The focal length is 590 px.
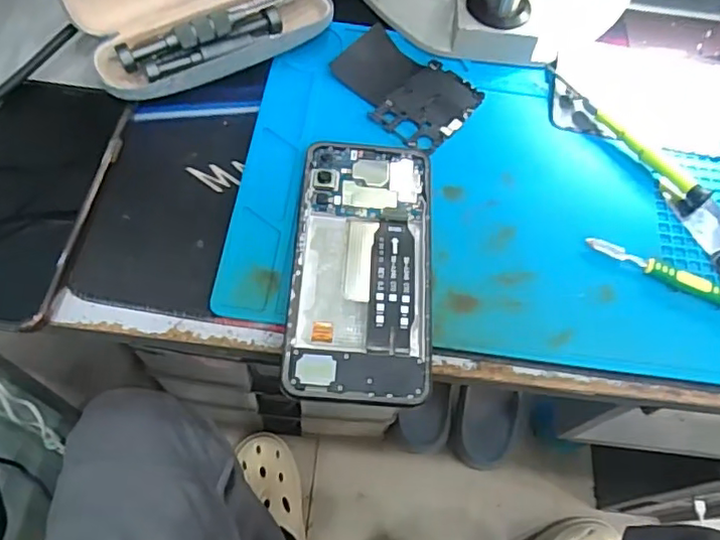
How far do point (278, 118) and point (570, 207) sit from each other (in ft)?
0.629

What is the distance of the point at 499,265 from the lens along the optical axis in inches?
13.63

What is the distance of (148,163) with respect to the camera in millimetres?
359

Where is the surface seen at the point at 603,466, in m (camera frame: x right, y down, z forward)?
(0.395, 0.319, 0.962)

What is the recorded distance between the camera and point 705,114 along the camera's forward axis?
15.89 inches

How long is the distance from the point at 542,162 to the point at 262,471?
0.702 metres

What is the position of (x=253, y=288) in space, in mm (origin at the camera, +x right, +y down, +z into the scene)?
(-59, 10, 327)

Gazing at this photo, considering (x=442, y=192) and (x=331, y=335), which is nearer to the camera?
(x=331, y=335)

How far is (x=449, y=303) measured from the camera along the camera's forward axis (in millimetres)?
331

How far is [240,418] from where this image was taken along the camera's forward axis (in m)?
0.962

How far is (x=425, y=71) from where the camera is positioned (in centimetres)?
40.4

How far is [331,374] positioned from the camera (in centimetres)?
30.0

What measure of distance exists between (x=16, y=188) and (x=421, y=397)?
0.328m

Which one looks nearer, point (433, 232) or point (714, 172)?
point (433, 232)

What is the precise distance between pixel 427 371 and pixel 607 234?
146 mm

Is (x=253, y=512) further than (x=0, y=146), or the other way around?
(x=253, y=512)

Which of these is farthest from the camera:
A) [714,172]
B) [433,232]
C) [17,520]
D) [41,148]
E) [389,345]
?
[17,520]

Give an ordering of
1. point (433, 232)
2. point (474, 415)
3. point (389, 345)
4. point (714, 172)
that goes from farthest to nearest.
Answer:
point (474, 415), point (714, 172), point (433, 232), point (389, 345)

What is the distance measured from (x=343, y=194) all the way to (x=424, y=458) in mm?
712

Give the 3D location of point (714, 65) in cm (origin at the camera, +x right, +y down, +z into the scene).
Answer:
(25.4, -14.6, 42.6)

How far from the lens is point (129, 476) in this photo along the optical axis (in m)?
0.466

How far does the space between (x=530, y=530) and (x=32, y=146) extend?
900 millimetres

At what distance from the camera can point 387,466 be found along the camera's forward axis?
0.961 metres
